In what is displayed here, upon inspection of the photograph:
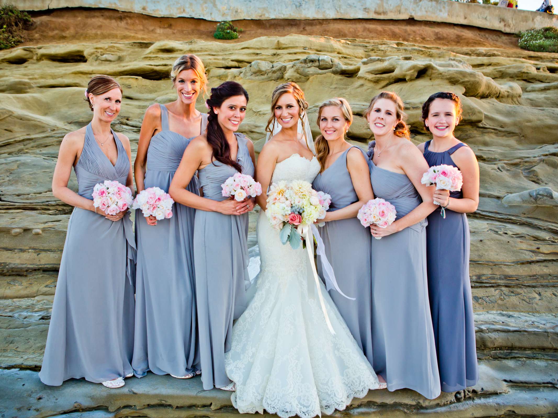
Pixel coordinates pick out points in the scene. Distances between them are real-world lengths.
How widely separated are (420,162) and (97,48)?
13032 mm

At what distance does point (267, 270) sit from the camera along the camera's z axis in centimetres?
380

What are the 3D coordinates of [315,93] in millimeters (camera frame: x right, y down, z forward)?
(972, -3067, 10616)

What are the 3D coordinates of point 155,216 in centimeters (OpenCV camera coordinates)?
(-109, 7, 352)

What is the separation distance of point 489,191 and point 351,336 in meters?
5.55

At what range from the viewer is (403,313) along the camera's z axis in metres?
3.50

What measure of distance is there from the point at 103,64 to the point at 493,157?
11660mm

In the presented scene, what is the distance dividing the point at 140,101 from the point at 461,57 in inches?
402

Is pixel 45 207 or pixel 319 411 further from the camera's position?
pixel 45 207

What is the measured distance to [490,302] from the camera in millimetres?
5274

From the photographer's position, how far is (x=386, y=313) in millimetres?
3554

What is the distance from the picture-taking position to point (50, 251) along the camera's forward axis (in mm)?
5948

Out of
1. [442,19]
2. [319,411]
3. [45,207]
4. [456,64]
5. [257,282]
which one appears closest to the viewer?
[319,411]

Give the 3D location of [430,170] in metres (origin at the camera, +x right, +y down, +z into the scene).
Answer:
(1.25, -0.32, 3.28)

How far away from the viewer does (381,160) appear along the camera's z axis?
3626 mm

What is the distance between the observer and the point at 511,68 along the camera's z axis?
11830mm

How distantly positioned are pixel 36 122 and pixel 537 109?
12.1 metres

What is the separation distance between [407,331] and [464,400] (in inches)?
32.9

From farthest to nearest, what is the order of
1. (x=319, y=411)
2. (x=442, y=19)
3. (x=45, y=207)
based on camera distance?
(x=442, y=19) > (x=45, y=207) > (x=319, y=411)

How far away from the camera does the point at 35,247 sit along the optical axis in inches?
236

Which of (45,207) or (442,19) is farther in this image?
(442,19)

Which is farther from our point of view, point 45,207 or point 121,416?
point 45,207

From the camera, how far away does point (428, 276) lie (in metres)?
3.68
